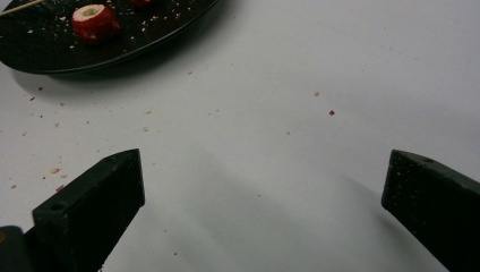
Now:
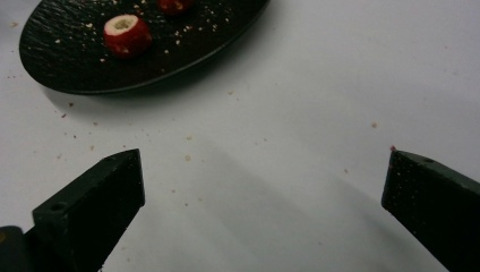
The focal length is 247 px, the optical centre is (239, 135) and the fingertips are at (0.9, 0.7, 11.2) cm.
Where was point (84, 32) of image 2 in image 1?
[57, 24]
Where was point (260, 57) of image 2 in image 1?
[221, 41]
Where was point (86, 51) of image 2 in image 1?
[57, 40]
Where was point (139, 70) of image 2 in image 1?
[104, 53]
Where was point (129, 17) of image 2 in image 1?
[97, 6]
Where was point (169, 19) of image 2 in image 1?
[138, 11]
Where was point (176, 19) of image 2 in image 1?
[144, 11]
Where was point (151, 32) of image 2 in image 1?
[119, 22]
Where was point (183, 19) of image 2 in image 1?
[151, 11]
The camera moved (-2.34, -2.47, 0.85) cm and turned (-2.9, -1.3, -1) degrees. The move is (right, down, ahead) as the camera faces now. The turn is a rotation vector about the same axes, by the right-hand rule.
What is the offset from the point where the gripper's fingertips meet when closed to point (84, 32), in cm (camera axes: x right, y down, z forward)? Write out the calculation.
In image 1: (57, 24)
Lens distortion: small
Without the rotation = (57, 24) rotated by (2.9, 1.3, 1) degrees = (63, 7)
Shift in y = 7 - 32 = -25 px
Pixels from centre = 7 - 135 = -128 px
Depth = (focal length · move down - pixels from centre · move ahead) / shift = (247 · (-2.47) - (-128) · 0.85) / (-25) = (-610.09 - (-108.8)) / (-25) = -501.29 / (-25) = 20.1 cm
Right of the camera ≈ -12.8 cm
Down from the camera ≈ -8.5 cm
From the fingertips = (right, down, depth) - fingertips = (-12.8, -8.5, 20.1) - (0.9, 0.7, 11.2) = (-13.7, -9.2, 8.9) cm
Would the fingertips close on that exact spot? no
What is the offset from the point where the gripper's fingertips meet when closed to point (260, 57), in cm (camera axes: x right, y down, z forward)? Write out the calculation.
In image 1: (221, 41)
Lens distortion: small
Without the rotation = (221, 41) rotated by (2.9, 1.3, 1) degrees = (228, 26)
Shift in x = 228 - 260 = -32 px
Pixels from centre = 228 - 239 = -11 px
Depth = (focal length · move right - pixels from centre · move ahead) / shift = (247 · (-2.34) - (-11) · 0.85) / (-32) = (-577.98 - (-9.35)) / (-32) = -568.63 / (-32) = 17.8 cm
Right of the camera = (x - centre x) · depth / focal length = (260 - 239) · 17.8 / 247 = 1.5 cm
Down from the camera = (y - centre y) · depth / focal length = (57 - 135) · 17.8 / 247 = -5.6 cm
From the fingertips = (right, down, depth) - fingertips = (1.5, -5.6, 17.8) - (0.9, 0.7, 11.2) = (0.6, -6.3, 6.6) cm
Would the fingertips close on that exact spot? no
